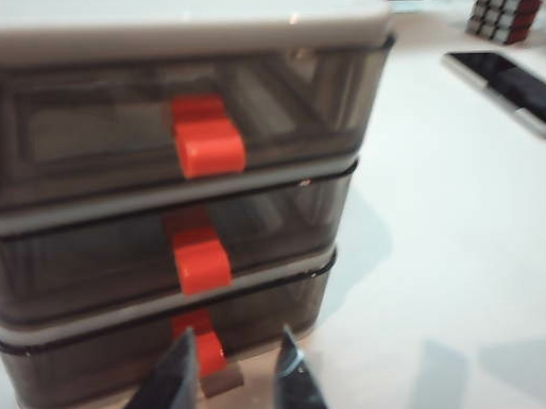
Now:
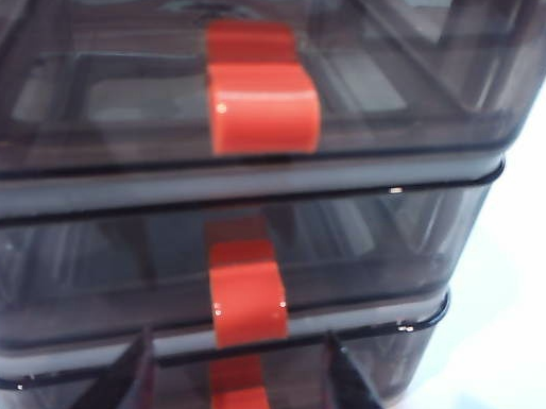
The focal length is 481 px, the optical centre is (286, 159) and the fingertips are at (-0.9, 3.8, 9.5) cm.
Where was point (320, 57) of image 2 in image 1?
[237, 93]
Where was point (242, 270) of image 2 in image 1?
[196, 248]
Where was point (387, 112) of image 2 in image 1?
[285, 133]
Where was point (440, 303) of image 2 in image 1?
[331, 255]
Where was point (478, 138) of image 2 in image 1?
[341, 146]
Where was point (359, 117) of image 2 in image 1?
[268, 139]
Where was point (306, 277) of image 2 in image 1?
[240, 248]
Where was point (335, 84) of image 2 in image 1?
[249, 113]
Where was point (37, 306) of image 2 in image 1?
[47, 292]
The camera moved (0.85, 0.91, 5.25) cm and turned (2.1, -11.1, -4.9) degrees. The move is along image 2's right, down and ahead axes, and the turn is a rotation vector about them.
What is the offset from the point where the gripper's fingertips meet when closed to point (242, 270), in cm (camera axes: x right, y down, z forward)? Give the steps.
Match in image 1: (196, 248)
Lens distortion: small
With the camera's turn undone = (196, 248) rotated by (-2.1, 11.1, 4.9) degrees = (282, 261)
Shift in x = 282 - 242 = 40 px
Pixels from centre = 282 - 286 = -4 px
Depth = (focal length * move right - pixels from centre * move ahead) / shift = (481 * 0.85 - (-4) * 5.25) / 40 = (408.85 - (-21)) / 40 = 429.85 / 40 = 10.7 cm
Right of the camera = (x - centre x) * depth / focal length = (242 - 286) * 10.7 / 481 = -1.0 cm
Down from the camera = (y - centre y) * depth / focal length = (270 - 159) * 10.7 / 481 = 2.5 cm
Offset = (right, down, depth) - fingertips = (-1.0, 2.5, 10.7) - (-0.9, 3.8, 9.5) = (-0.1, -1.3, 1.2) cm
If I closed now, would that point be between the fingertips? no
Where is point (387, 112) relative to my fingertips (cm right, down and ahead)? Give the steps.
Match in image 1: (285, 133)
Lens distortion: small
With the camera's turn undone = (285, 133) rotated by (-2.1, 11.1, 4.9) degrees = (381, 154)
Shift in y = 154 - 112 = 42 px
Pixels from centre = 154 - 159 = -5 px
Depth = (focal length * move down - pixels from centre * move ahead) / shift = (481 * 0.91 - (-5) * 5.25) / 42 = (437.71 - (-26.25)) / 42 = 463.96 / 42 = 11.0 cm
Right of the camera = (x - centre x) * depth / focal length = (387 - 286) * 11.0 / 481 = 2.3 cm
Down from the camera = (y - centre y) * depth / focal length = (112 - 159) * 11.0 / 481 = -1.1 cm
Offset = (right, down, depth) - fingertips = (2.3, -1.1, 11.0) - (-0.9, 3.8, 9.5) = (3.2, -4.9, 1.5) cm
If I closed now, would that point be between the fingertips? no
